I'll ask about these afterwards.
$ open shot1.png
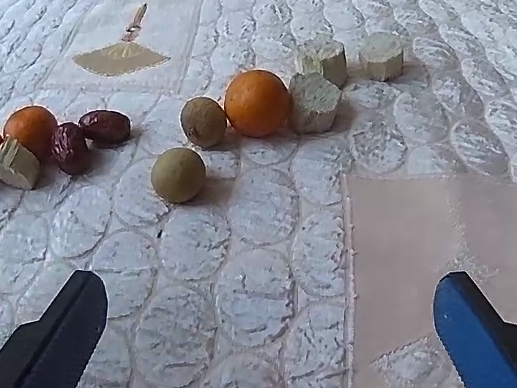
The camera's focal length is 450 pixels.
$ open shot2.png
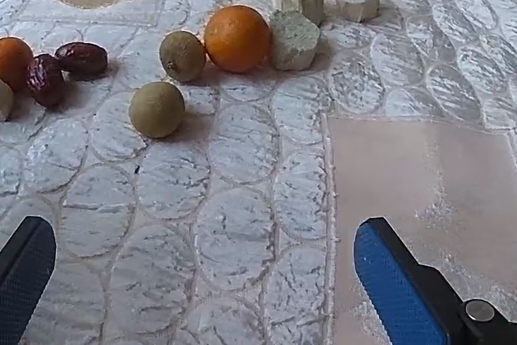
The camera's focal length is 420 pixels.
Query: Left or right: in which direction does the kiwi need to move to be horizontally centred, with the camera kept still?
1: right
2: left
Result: 1
